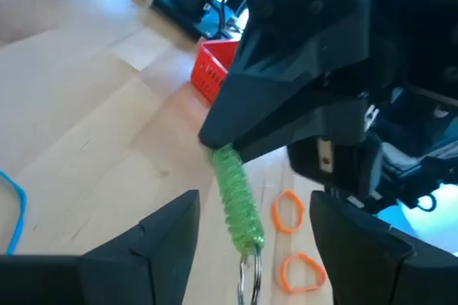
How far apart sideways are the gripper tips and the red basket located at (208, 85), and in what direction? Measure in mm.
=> 40 mm left
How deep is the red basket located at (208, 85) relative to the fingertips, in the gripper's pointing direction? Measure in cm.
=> 29 cm
